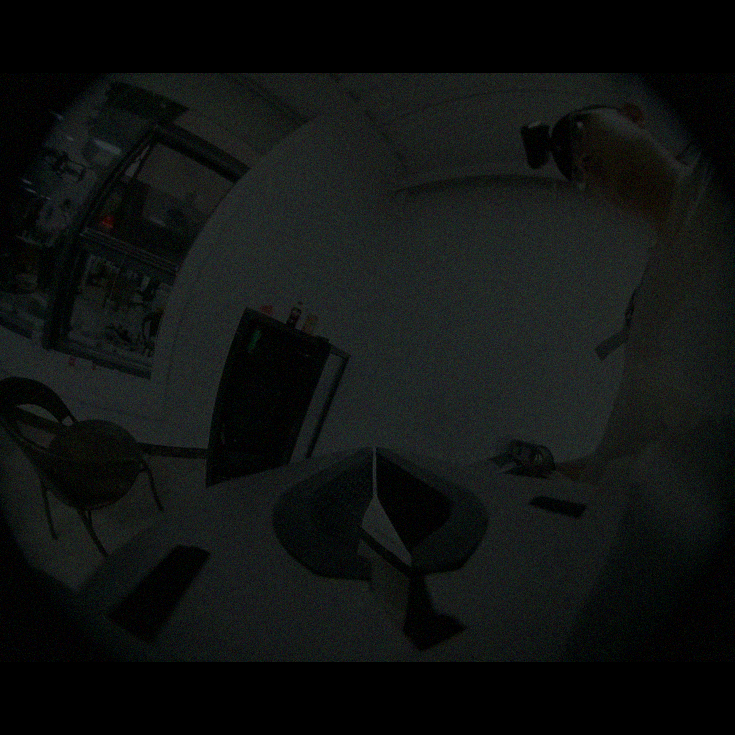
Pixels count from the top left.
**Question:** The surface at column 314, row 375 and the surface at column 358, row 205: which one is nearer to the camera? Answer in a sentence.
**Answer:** Of the surface at column 314, row 375 and the surface at column 358, row 205, the shallower in depth is the surface at column 314, row 375.

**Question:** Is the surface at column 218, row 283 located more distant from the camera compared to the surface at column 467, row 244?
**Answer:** no

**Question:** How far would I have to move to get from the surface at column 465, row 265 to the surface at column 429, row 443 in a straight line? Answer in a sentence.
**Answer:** The surface at column 465, row 265 and the surface at column 429, row 443 are 100.1 cm apart.

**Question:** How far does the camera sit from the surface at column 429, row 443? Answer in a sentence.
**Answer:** From the lens, the surface at column 429, row 443 is about 75.8 cm away.

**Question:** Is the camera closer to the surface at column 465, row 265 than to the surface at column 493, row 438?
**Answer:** no

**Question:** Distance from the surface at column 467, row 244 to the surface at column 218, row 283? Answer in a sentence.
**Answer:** Between the surface at column 218, row 283 and the surface at column 467, row 244, the distance is 144.5 cm.

